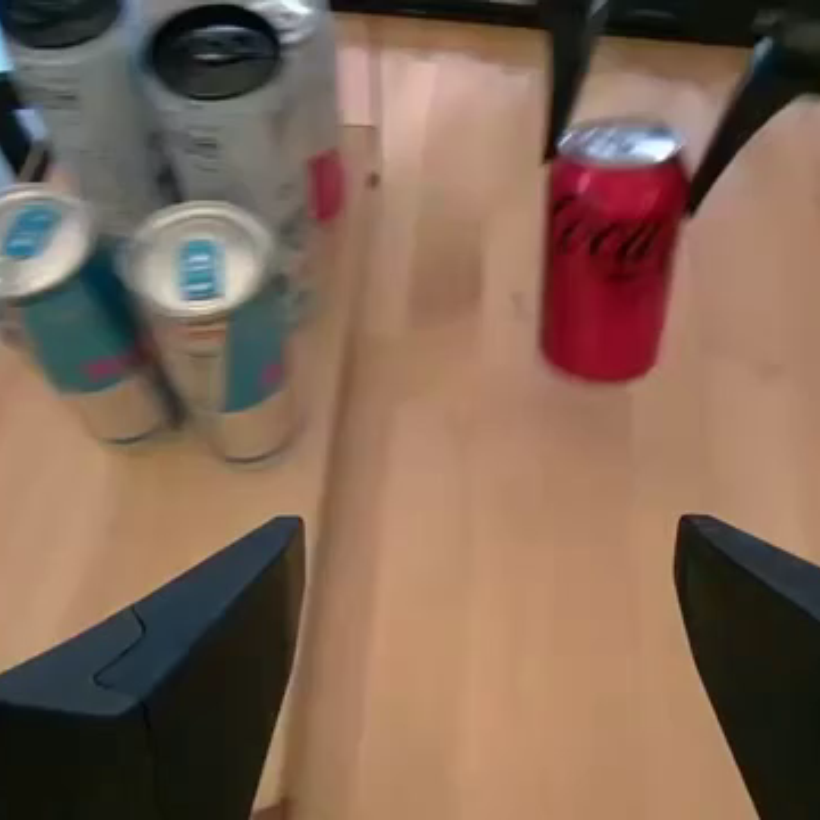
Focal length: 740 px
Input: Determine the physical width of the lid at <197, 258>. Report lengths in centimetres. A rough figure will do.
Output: 5 centimetres
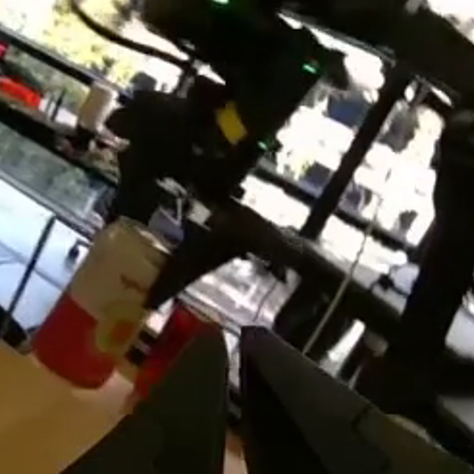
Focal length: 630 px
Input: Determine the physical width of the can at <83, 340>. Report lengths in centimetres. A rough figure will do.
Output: 6 centimetres
